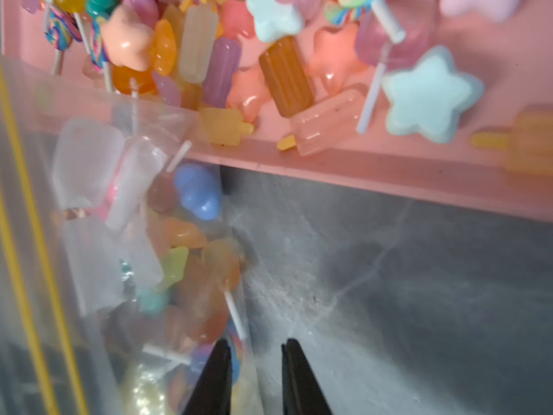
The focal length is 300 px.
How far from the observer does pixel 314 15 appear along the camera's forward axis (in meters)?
0.103

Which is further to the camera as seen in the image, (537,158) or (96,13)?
(96,13)

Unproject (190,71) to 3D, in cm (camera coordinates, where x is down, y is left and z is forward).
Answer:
(-5.6, 3.8, 12.8)

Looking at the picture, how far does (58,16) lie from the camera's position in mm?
162

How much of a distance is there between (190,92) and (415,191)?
10.0 cm

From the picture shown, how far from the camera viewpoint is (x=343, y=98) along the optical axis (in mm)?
103

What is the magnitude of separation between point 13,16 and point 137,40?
18.0 cm

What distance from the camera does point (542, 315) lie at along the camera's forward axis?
3.68 inches

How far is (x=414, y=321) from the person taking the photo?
0.111m

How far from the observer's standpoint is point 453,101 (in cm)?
8.0

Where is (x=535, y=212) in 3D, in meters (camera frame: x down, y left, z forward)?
(0.001, -0.062, 0.079)

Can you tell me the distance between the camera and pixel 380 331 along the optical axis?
117 millimetres

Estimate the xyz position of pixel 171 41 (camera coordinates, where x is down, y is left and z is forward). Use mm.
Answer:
(-68, 46, 127)

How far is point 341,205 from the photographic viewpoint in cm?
11.7

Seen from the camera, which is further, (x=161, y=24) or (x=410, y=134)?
(x=161, y=24)

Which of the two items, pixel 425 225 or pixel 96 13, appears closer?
pixel 425 225

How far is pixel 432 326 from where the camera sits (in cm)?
10.8

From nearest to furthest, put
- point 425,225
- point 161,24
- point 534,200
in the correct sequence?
point 534,200
point 425,225
point 161,24

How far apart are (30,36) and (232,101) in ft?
0.661

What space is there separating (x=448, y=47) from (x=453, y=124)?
23 mm

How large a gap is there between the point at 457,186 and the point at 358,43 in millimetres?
51

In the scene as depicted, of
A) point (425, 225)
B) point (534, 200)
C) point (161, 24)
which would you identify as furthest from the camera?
point (161, 24)

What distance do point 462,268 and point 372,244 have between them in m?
0.028
